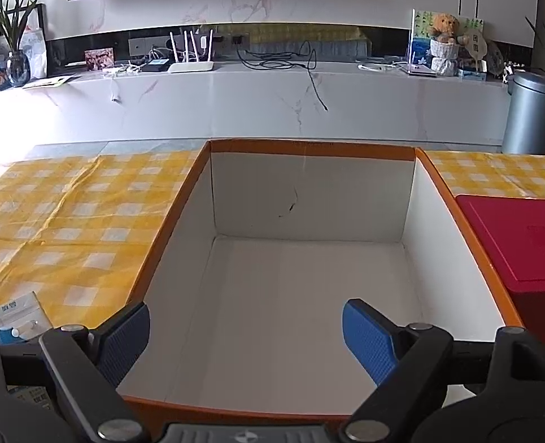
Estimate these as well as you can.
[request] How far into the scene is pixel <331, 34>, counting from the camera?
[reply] Estimated at 1800 mm.
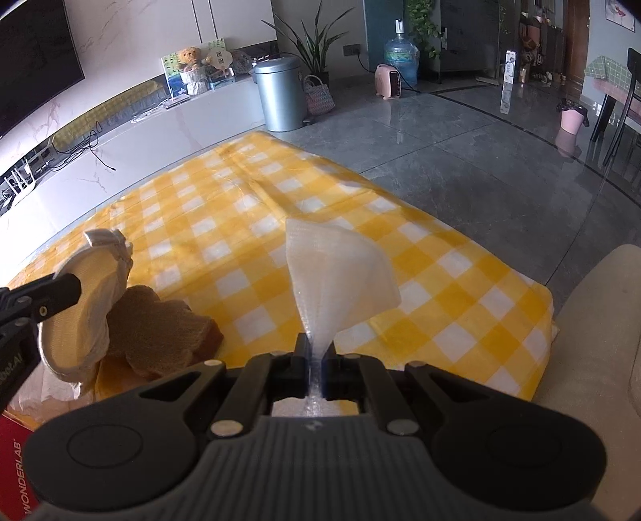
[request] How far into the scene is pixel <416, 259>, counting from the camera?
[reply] Estimated at 265 mm.
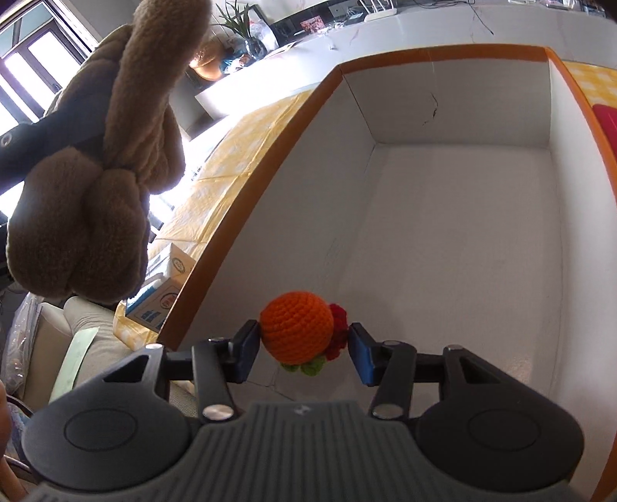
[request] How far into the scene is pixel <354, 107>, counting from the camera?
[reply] Estimated at 244 mm.
